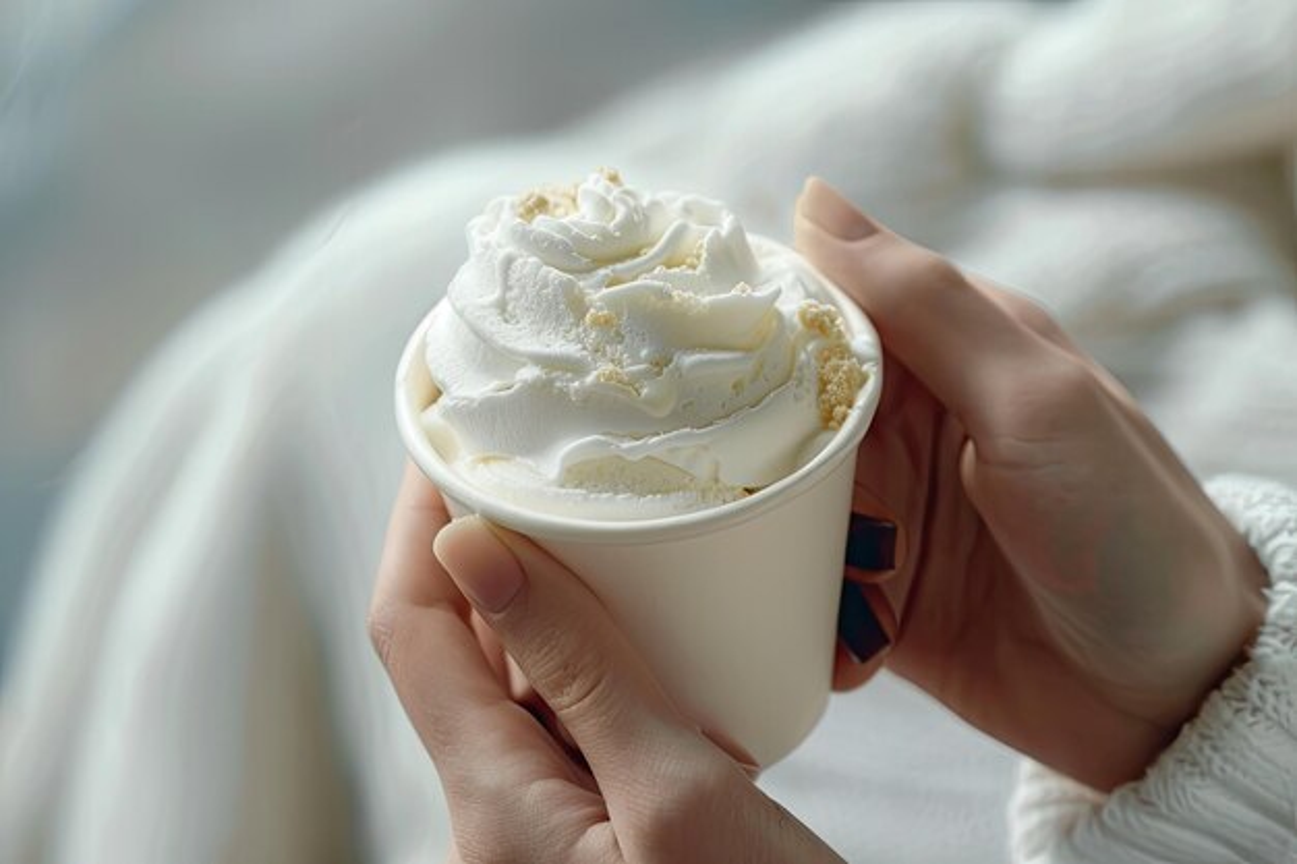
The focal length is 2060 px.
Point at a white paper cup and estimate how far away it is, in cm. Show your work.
Position in the image: (707, 574)
Opposite edges: (396, 417), (836, 637)
Size in pixels = sqrt((836 - 396)**2 + (637 - 417)**2) = 492 px
Physical size ~ 9.1 cm
Distance = focal length * physical size / size in pixels = 2060 * 9.1 / 492 = 38.1 cm
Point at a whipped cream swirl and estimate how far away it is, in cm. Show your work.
Position in the image: (630, 355)
Opposite edges: (427, 342), (867, 367)
Size in pixels = sqrt((867 - 427)**2 + (367 - 342)**2) = 441 px
Physical size ~ 7.7 cm
Distance = focal length * physical size / size in pixels = 2060 * 7.7 / 441 = 36.0 cm
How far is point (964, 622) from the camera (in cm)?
49.2
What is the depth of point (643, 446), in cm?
35.2
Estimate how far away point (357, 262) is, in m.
0.531
